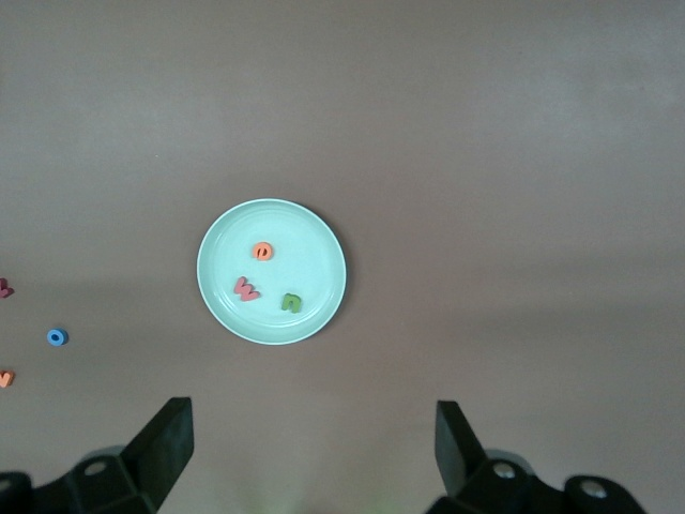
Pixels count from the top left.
The image puts the surface at column 589, row 326 at a depth of 560mm.
Looking through the camera, the green plate at pixel column 219, row 284 is about 568mm away.
Relative to the camera, the surface at column 108, row 333 sits at a depth of 601mm.
